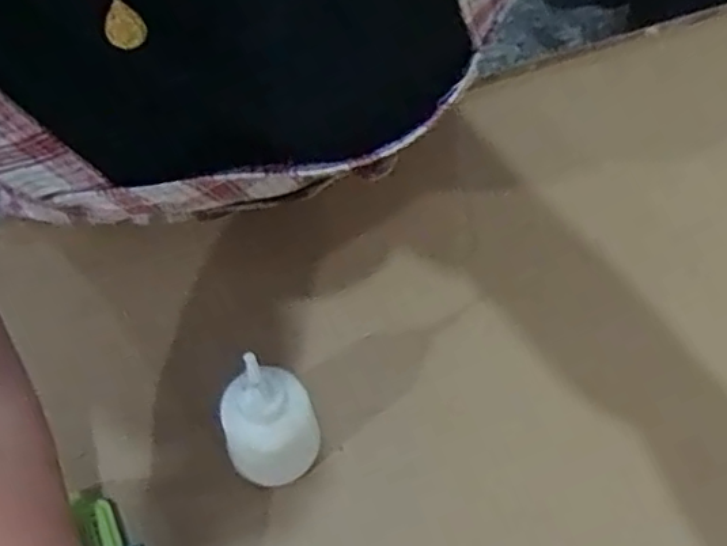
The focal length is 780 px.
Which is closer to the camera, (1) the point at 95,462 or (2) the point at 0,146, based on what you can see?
(2) the point at 0,146

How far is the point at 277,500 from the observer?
542 mm

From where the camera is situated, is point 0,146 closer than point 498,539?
Yes

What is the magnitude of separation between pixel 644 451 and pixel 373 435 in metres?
0.197

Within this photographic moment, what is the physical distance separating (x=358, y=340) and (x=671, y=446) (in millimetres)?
241

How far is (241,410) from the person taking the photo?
464 mm

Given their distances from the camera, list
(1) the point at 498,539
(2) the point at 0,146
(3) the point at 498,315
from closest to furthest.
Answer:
1. (2) the point at 0,146
2. (1) the point at 498,539
3. (3) the point at 498,315

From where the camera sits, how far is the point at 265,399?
45.2 cm

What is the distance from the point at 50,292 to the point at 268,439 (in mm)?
229

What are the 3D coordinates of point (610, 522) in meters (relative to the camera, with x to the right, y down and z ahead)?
(0.173, 0.175, 0.541)

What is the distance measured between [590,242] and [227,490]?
343 millimetres

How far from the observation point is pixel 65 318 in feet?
1.912

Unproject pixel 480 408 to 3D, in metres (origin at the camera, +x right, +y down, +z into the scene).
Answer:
(0.087, 0.100, 0.574)

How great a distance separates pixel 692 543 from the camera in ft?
1.744

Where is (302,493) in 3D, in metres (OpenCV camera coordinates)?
(-0.043, 0.155, 0.546)

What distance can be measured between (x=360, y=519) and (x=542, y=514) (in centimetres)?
12.9

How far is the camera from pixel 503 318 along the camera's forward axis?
59.9cm

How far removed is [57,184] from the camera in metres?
0.313

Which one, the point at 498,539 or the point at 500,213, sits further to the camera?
the point at 500,213

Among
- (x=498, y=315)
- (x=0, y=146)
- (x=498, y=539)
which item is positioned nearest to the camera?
(x=0, y=146)

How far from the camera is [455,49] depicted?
1.227 ft

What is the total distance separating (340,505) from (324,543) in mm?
28

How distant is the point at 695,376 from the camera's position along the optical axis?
0.577 m
